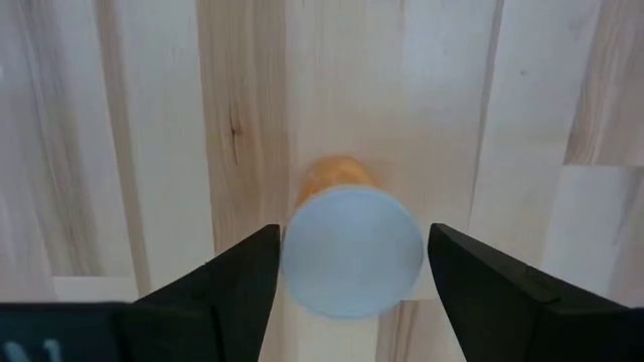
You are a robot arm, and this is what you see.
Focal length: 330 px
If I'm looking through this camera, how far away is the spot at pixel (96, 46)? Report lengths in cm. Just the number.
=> 14.2
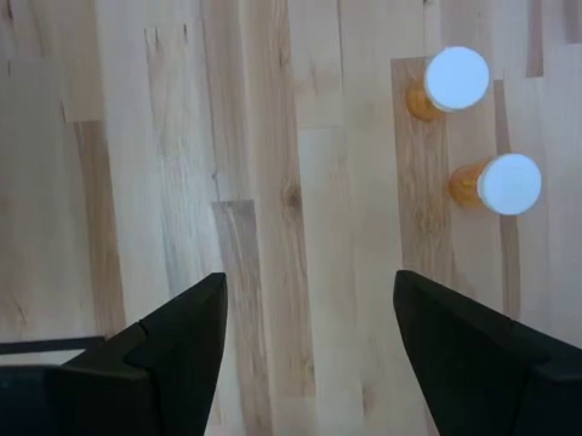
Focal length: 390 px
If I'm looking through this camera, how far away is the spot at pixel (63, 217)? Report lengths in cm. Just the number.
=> 36.1
